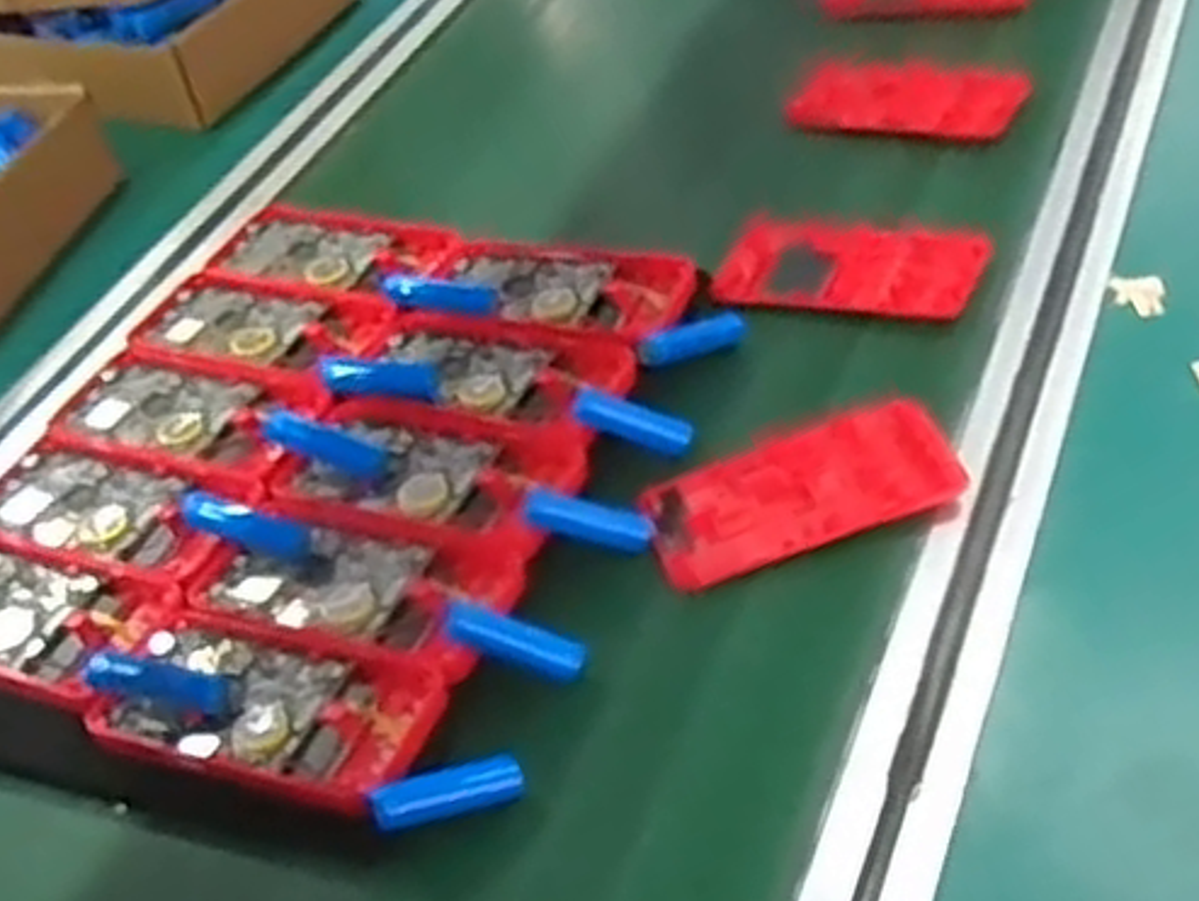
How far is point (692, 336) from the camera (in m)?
0.646
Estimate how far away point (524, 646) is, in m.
0.526
